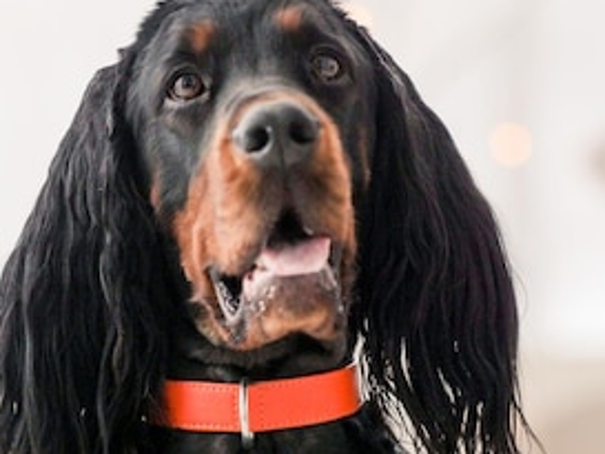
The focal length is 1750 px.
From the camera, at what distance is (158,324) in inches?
53.3

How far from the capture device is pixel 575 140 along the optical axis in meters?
3.62

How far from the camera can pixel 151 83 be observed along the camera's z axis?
4.41 feet

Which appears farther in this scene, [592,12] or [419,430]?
[592,12]

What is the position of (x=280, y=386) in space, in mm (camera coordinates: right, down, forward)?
(-17, 120, 1313)

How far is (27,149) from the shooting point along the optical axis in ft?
12.0

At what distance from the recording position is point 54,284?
4.53 feet

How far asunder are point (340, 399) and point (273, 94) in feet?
0.79

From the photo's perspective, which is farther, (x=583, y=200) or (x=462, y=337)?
(x=583, y=200)

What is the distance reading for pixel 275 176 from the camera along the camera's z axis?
124cm

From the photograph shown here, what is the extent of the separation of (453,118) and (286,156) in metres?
2.37

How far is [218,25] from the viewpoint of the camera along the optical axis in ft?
4.37

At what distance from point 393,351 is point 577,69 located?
91.5 inches

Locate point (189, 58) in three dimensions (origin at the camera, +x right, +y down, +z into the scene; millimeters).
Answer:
(-85, -126, 1330)

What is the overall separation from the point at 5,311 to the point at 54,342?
6 centimetres

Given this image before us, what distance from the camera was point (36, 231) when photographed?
1.40m

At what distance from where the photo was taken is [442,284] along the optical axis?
4.56 ft

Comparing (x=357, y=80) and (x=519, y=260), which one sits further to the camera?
(x=519, y=260)

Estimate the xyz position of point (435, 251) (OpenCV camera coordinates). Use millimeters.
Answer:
(106, 19, 1387)

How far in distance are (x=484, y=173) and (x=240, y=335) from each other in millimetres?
2351

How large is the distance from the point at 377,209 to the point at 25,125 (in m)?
2.37
